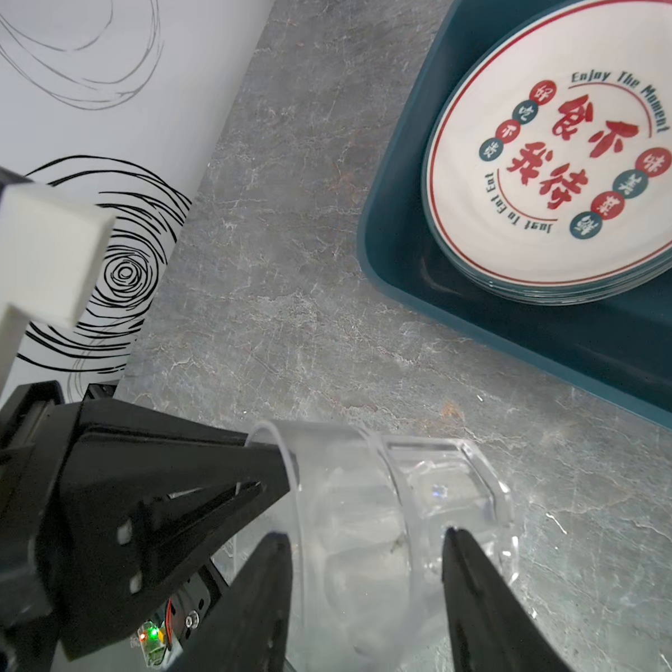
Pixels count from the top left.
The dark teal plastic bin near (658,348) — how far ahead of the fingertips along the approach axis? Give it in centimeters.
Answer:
~14.5cm
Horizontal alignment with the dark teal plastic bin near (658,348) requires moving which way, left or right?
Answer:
right
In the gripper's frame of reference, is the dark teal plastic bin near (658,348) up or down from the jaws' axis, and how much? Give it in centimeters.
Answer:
down by 2.8cm
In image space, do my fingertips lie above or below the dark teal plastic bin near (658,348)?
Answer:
below
